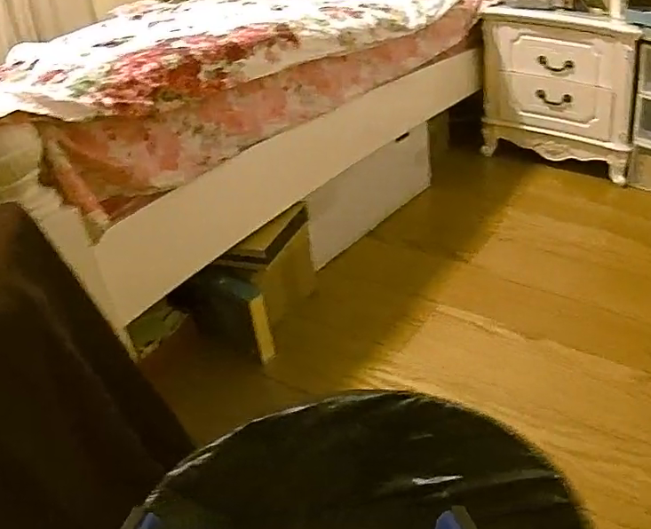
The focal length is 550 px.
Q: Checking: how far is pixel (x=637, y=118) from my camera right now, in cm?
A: I'd estimate 153.5 cm.
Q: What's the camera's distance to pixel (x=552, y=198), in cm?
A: 158.6 cm, roughly.
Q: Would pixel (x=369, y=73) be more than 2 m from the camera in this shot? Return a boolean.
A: false
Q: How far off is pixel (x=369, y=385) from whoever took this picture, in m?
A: 0.990 m, roughly.
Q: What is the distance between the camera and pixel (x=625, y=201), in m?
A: It's roughly 1.557 m from the lens.
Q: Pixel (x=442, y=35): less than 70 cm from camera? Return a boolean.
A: false
